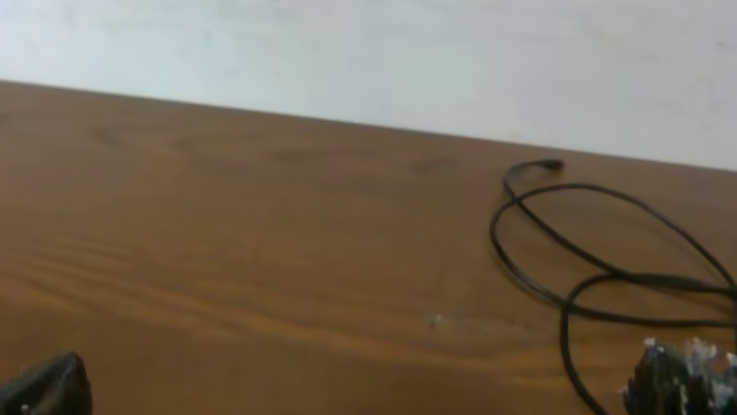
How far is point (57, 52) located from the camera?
2.067 feet

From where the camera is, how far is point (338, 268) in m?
0.391

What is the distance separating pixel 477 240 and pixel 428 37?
0.246m

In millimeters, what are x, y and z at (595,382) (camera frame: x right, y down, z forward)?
(133, 102, 322)

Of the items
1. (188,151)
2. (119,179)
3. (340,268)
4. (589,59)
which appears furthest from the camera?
(589,59)

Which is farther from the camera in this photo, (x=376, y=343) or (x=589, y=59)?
(x=589, y=59)

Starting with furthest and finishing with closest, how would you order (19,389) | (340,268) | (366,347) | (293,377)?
(340,268) > (366,347) > (293,377) > (19,389)

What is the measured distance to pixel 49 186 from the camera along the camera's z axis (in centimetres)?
45.0

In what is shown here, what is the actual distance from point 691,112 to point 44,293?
0.618 metres

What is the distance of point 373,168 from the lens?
0.527 m

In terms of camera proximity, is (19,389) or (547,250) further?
(547,250)

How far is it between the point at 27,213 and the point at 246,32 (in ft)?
0.974

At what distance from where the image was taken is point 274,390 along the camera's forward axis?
29.6 centimetres

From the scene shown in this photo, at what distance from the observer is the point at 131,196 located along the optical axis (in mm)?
448

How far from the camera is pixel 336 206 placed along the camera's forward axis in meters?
0.463

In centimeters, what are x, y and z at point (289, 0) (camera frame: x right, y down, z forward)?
(-8.3, -21.8, 56.9)

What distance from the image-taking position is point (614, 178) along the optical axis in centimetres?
55.2

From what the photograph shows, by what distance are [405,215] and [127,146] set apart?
28.4 centimetres

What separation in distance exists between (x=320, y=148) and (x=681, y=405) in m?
0.490

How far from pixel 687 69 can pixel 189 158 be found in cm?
50.6

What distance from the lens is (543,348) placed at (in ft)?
1.117

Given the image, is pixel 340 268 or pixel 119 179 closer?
pixel 340 268

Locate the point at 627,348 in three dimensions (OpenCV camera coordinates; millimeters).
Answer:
(164, 89, 347)
